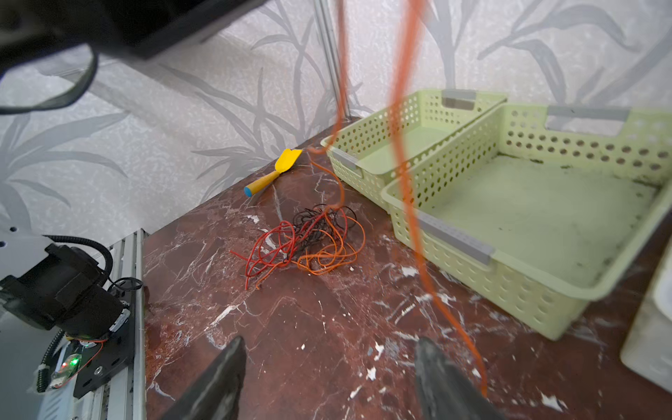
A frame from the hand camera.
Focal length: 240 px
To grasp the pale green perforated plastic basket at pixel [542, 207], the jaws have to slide right.
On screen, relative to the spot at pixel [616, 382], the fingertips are higher.
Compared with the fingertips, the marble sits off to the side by 6 mm to the right.
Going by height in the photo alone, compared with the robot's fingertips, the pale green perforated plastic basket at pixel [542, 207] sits higher.
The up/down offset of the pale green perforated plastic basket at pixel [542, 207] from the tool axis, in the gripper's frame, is 51 mm down.
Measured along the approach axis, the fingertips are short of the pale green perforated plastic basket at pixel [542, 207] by 222 mm.
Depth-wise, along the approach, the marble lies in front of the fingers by 135 mm.
